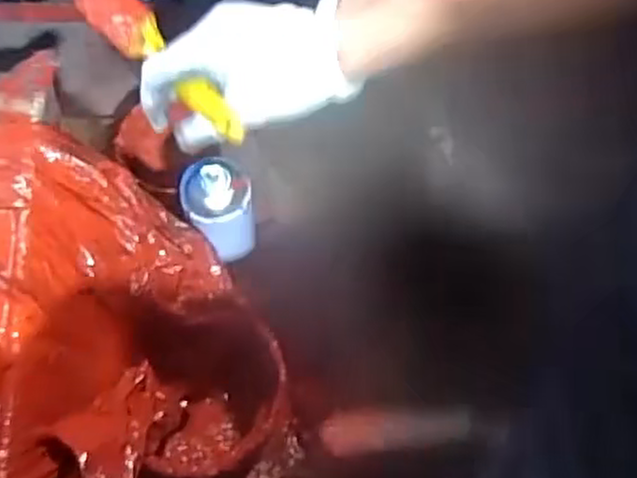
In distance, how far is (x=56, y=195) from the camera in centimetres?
58.9

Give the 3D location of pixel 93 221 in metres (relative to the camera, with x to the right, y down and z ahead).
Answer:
(-0.197, -0.015, 0.624)

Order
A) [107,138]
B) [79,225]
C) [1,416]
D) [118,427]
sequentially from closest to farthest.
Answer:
[1,416], [118,427], [79,225], [107,138]

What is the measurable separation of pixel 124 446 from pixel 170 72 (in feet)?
0.94

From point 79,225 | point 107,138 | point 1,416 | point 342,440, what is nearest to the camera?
point 1,416

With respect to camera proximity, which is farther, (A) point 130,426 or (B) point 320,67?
(A) point 130,426

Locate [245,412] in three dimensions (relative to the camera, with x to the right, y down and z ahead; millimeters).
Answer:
(-73, 172, 722)

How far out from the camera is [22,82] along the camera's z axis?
2.020 ft

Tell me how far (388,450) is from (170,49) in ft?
1.48

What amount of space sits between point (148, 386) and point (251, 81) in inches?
11.89

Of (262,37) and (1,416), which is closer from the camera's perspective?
(262,37)

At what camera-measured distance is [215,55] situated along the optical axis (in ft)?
1.50

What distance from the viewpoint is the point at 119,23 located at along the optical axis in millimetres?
492

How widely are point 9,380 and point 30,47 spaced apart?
0.53 m

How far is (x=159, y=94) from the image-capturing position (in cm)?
47.4

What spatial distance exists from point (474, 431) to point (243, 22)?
474mm

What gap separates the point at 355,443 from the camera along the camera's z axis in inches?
28.62

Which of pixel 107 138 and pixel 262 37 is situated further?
pixel 107 138

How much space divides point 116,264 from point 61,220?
6.2 cm

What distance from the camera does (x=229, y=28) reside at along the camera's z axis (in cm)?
45.9

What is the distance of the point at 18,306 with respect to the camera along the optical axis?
1.751 ft

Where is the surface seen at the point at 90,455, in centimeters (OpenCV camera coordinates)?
(-17.1, 16.2, 53.8)

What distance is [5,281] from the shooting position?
1.750 ft
